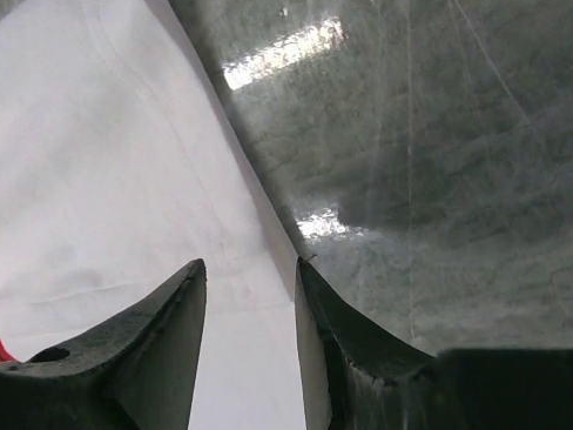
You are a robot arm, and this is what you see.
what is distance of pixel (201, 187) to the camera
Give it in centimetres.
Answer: Roughly 17.7 centimetres from the viewpoint.
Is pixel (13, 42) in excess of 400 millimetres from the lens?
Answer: Nope
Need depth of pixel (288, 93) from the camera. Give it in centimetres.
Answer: It's about 15.0 centimetres away.
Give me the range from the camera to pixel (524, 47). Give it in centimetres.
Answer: Around 12.3 centimetres.
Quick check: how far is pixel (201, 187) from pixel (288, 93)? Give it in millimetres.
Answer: Approximately 51 millimetres.
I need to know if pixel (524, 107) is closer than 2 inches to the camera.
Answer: Nope
